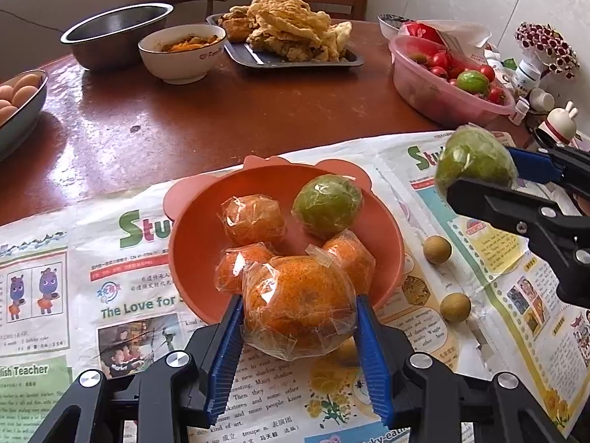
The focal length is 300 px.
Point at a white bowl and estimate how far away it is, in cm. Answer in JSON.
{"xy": [179, 67], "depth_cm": 29.6}
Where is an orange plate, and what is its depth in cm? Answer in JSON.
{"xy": [193, 202], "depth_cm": 19.6}
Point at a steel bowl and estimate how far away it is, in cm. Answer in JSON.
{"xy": [103, 43], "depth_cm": 28.4}
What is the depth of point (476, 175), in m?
0.119
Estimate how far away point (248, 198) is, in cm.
19.5
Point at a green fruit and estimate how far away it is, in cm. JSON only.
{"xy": [329, 202], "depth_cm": 19.2}
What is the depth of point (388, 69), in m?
0.448
